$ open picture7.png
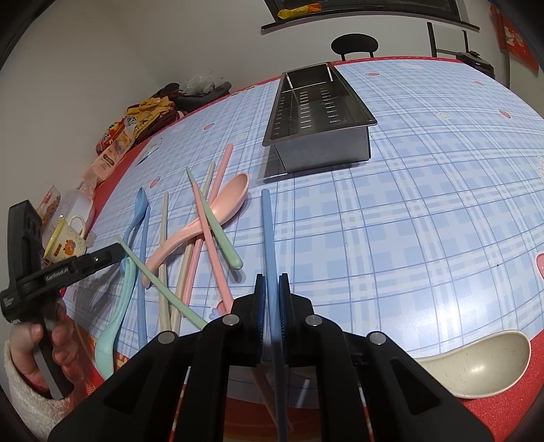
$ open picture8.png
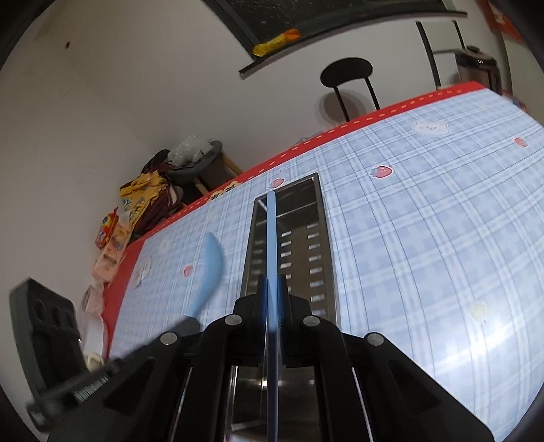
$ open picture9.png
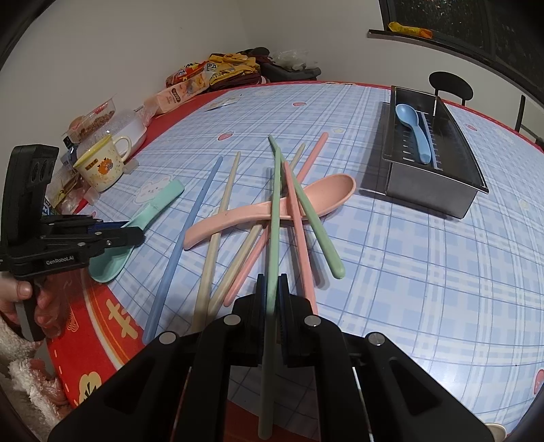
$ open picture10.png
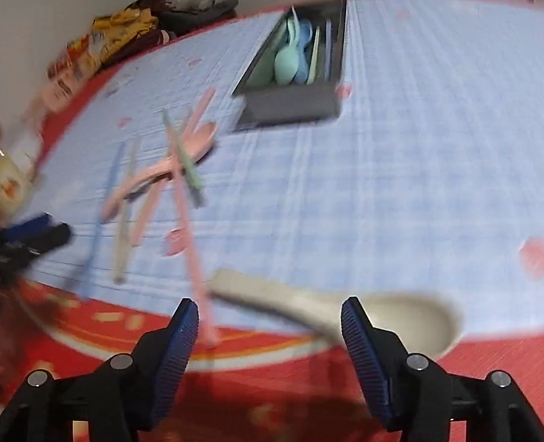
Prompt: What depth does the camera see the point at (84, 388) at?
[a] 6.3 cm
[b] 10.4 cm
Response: [a] 6.3 cm

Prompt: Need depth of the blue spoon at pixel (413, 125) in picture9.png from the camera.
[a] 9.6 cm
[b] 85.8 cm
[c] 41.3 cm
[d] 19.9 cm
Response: [d] 19.9 cm

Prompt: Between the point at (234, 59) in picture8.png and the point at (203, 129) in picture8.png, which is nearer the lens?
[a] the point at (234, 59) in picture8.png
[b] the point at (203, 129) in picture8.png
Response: [a] the point at (234, 59) in picture8.png

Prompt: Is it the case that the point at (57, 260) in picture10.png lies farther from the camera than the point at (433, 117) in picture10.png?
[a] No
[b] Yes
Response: [b] Yes

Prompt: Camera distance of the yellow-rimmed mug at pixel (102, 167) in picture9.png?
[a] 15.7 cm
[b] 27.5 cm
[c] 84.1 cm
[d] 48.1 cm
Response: [b] 27.5 cm

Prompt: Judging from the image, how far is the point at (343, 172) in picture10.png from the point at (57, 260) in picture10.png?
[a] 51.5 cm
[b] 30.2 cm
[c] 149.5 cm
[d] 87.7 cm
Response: [b] 30.2 cm

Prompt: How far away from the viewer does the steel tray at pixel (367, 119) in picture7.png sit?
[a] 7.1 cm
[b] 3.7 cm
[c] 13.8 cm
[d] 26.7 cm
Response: [c] 13.8 cm

